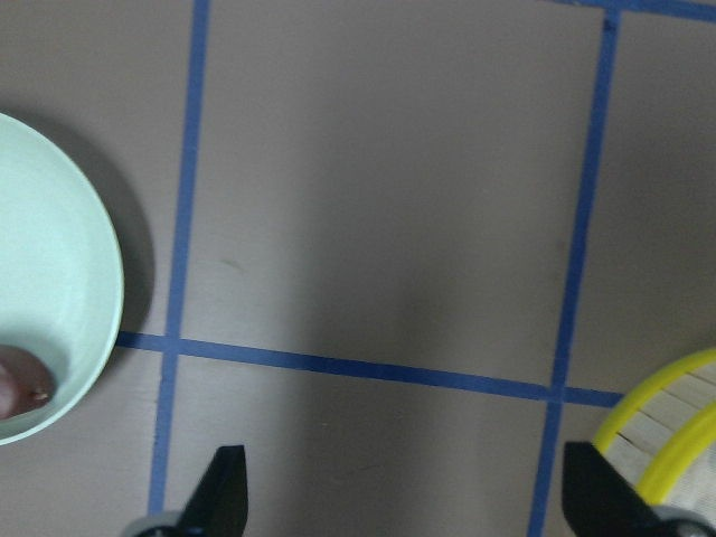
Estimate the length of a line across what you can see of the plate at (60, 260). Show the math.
Physical span ≈ 15.1 cm
Opposite edges: (61, 152), (61, 416)
Span in the image = 416 - 152 = 264 px
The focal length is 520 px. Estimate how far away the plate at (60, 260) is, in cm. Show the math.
Distance from the camera = focal length × physical span / span in the image = 520 × 15.1 / 264 = 29.7 cm
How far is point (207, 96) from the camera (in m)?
0.314
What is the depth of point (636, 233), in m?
0.318
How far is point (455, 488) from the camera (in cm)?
32.9
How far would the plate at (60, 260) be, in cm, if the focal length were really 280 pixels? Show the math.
Distance from the camera = focal length × physical span / span in the image = 280 × 15.1 / 264 = 16.0 cm
